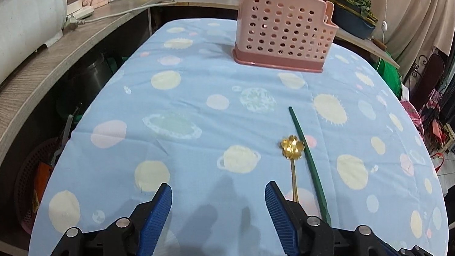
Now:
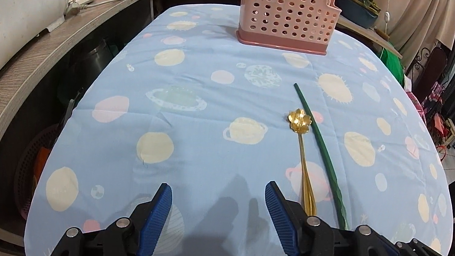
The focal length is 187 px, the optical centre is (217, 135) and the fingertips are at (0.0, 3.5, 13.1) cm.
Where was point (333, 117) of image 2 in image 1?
[326, 140]
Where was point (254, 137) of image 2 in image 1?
[247, 166]
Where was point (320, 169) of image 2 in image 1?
[311, 195]
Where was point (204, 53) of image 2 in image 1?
[200, 75]
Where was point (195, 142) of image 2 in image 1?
[190, 171]
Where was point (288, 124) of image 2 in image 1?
[281, 151]
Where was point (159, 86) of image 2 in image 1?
[156, 112]
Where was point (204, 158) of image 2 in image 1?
[198, 186]
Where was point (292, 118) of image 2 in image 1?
[285, 145]
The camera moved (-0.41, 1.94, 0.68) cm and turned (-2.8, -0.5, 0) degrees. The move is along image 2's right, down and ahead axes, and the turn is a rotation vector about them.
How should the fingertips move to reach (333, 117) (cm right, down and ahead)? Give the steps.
Match in image 1: (326, 140)
Lens distortion: too large to triangulate
Estimated depth: about 20.6 cm
Right of the camera: about 14.8 cm
Down from the camera: about -2.4 cm
Offset = (right, down, depth) - fingertips = (14.8, -2.4, 20.6) - (0.0, 3.5, 13.1) = (14.8, -5.9, 7.5) cm
Would the fingertips close on that exact spot? no
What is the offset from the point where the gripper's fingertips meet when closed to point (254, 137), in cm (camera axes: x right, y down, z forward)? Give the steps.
Match in image 1: (247, 166)
Lens distortion: small
Corrected for the turn = (247, 166) rotated by (2.8, 0.5, 0) degrees = (248, 157)
Shift in y = 157 - 137 = 20 px
Pixels from centre = 157 - 135 = 22 px
Depth = (focal length * move down - pixels from centre * move ahead) / shift = (187 * 1.94 - 22 * 0.68) / 20 = (362.78 - 14.96) / 20 = 347.82 / 20 = 17.4 cm
Right of the camera = (x - centre x) * depth / focal length = (254 - 217) * 17.4 / 187 = 3.4 cm
Down from the camera = (y - centre y) * depth / focal length = (137 - 135) * 17.4 / 187 = 0.2 cm
Offset = (right, down, depth) - fingertips = (3.4, 0.2, 17.4) - (0.0, 3.5, 13.1) = (3.4, -3.3, 4.3) cm
Would the fingertips close on that exact spot? no
